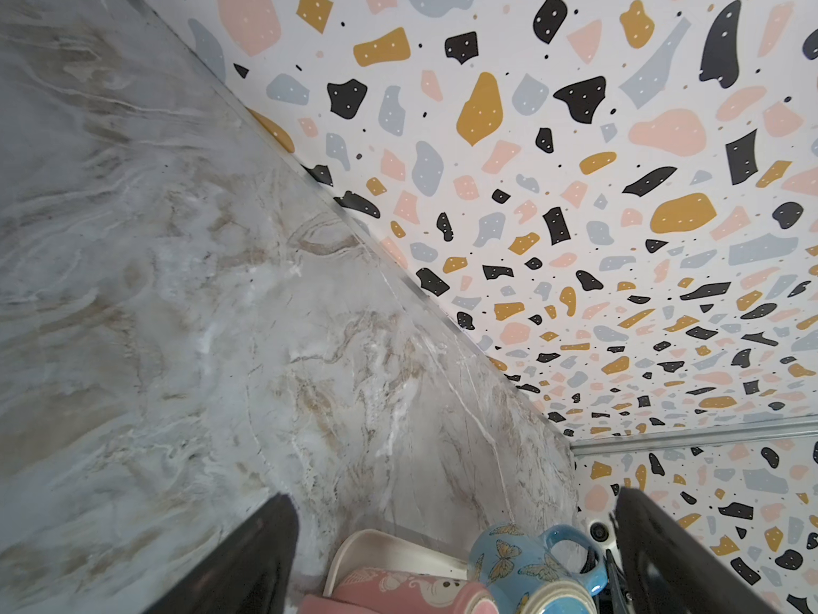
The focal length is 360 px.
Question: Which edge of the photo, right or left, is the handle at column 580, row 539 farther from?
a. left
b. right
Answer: a

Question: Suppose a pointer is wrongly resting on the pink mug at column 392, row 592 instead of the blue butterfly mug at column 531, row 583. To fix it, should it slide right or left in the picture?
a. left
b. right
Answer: b

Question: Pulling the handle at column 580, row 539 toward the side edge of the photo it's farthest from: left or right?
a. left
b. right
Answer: a

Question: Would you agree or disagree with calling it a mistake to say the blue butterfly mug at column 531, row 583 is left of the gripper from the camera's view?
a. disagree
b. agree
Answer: b

